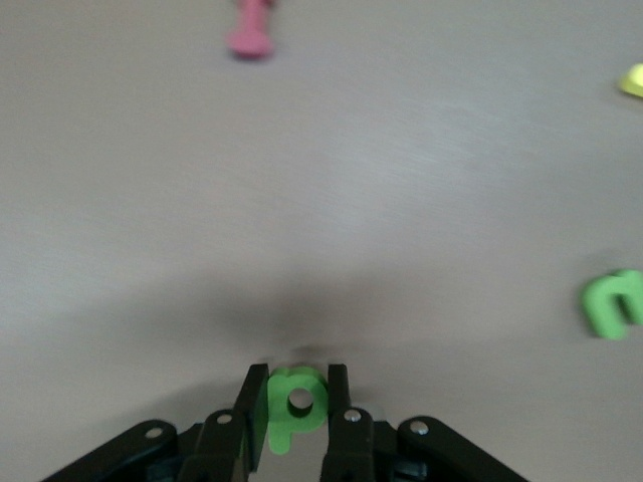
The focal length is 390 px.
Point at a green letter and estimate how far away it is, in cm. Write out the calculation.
Location: (617, 288)
Edge pixels: (612, 274), (612, 338)
Size in the image = 338 − 274 = 64 px
Real size ≈ 2.6 cm
Depth = focal length × real size ÷ size in the image = 390 × 2.6 ÷ 64 = 15.8 cm
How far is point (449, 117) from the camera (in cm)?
16.5
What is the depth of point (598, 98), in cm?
16.1
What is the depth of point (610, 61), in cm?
16.0
